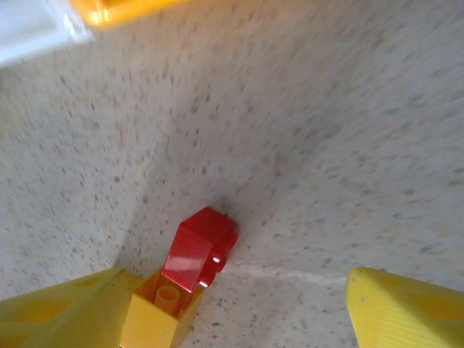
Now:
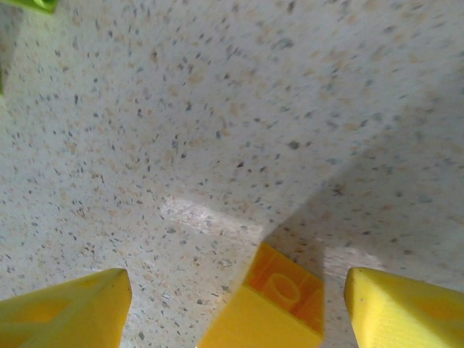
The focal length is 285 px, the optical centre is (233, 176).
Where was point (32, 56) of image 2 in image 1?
out of view
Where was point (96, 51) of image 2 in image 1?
[13, 151]
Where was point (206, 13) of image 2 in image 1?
[58, 118]
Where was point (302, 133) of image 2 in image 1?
[118, 171]
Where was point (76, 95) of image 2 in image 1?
[8, 178]
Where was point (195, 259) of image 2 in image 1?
[91, 266]
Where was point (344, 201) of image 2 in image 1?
[149, 205]
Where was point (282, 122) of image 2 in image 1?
[107, 167]
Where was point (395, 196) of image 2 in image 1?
[171, 195]
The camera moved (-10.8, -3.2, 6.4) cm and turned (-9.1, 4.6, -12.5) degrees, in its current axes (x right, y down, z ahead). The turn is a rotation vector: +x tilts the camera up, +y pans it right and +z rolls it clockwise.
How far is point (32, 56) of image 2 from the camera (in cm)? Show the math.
In image 1: out of view, so can't triangulate
Estimated depth ~ 13.6 cm
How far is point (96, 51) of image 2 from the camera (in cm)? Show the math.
In image 1: (13, 151)
Lens distortion: small
Corrected for the turn = (13, 151) rotated by (9.1, -4.6, 12.5) degrees = (-19, 45)
Parallax in x = -19 - 96 = -115 px
Pixels from centre = -19 - 233 = -252 px
Depth = (focal length * move right - pixels from centre * move ahead) / parallax = (285 * (-10.8) - (-252) * 6.4) / (-115) = (-3078 - (-1612.8)) / (-115) = -1465.2 / (-115) = 12.7 cm
